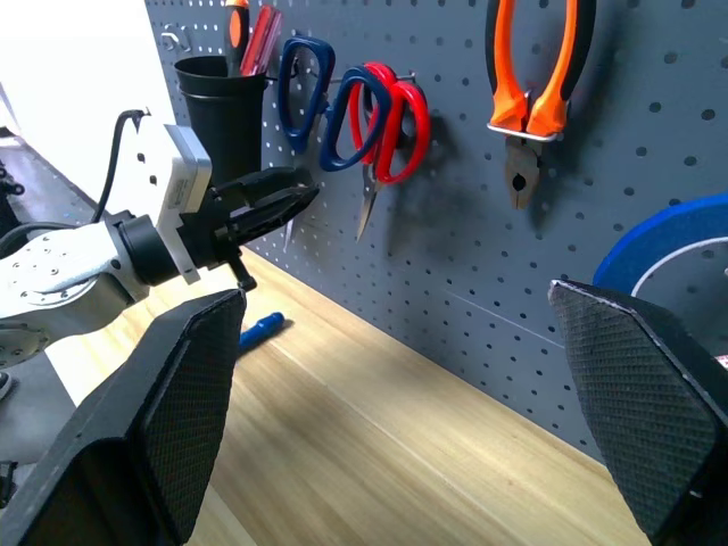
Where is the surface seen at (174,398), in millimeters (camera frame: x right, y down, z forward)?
(-27, 19, 67)

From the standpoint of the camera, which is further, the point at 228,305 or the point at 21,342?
the point at 21,342

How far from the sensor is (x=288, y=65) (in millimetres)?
398

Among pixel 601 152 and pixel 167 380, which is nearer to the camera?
pixel 167 380

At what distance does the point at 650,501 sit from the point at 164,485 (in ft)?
0.245

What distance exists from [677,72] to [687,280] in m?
0.113

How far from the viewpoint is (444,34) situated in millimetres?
302

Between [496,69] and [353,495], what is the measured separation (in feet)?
1.063

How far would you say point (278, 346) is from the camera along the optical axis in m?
0.509

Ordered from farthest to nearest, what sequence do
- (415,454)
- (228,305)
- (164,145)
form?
(415,454)
(164,145)
(228,305)

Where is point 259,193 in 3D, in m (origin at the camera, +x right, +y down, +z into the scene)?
(-0.071, -0.058, 0.330)

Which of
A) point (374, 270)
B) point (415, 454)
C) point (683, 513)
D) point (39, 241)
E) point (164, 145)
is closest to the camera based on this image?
point (683, 513)

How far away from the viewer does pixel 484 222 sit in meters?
0.352

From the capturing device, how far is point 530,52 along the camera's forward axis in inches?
10.46

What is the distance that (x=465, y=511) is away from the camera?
342mm

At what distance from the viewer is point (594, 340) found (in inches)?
3.39

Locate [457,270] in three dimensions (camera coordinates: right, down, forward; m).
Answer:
(0.092, -0.001, 0.403)

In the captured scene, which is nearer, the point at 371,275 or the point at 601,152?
the point at 601,152

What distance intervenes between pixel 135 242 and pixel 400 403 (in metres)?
0.276

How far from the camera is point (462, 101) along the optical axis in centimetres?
31.4

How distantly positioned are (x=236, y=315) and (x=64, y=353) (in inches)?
20.73

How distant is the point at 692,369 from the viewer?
0.065 meters

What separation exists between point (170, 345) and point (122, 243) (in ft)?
0.808
